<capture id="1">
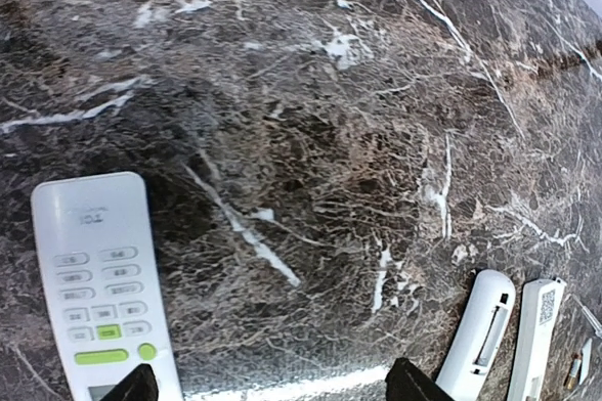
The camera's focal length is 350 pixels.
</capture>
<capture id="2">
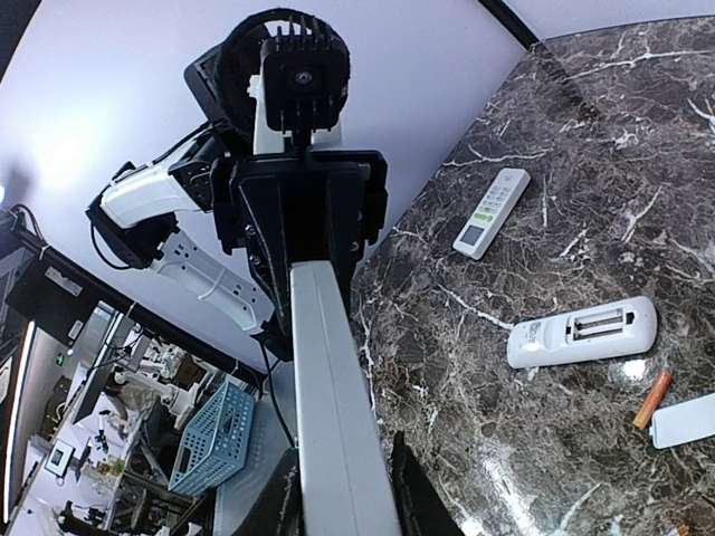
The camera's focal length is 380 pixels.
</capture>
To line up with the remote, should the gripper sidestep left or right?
right
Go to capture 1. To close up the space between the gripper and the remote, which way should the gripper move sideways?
left
